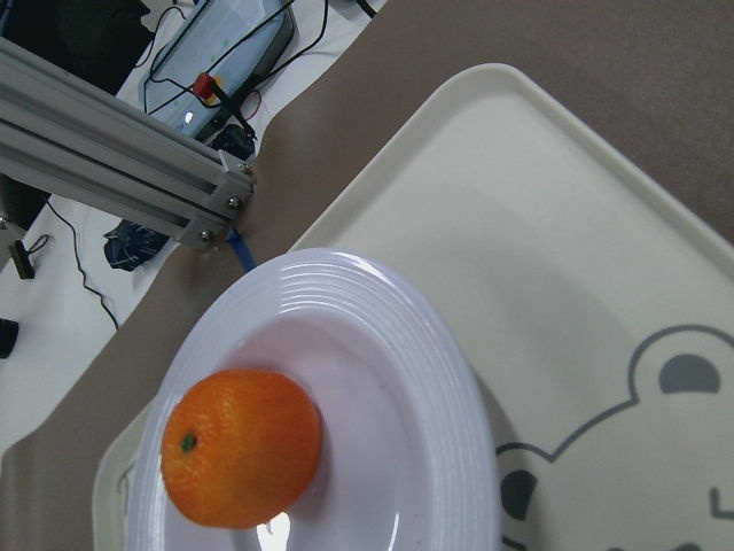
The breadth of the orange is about 6.1 cm.
